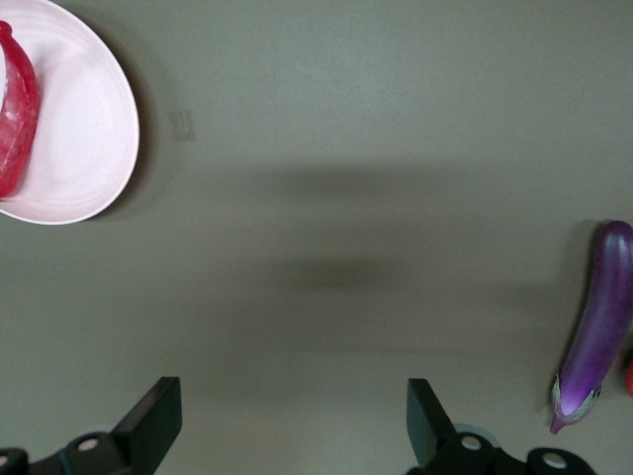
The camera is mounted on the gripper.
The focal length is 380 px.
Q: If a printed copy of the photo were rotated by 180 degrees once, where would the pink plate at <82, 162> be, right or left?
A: Right.
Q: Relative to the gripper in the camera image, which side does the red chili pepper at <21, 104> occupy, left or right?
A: Left.
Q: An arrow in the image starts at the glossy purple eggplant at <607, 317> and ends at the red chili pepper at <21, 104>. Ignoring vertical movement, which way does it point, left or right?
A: Left.
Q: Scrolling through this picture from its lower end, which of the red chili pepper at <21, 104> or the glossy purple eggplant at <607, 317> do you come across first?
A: The glossy purple eggplant.
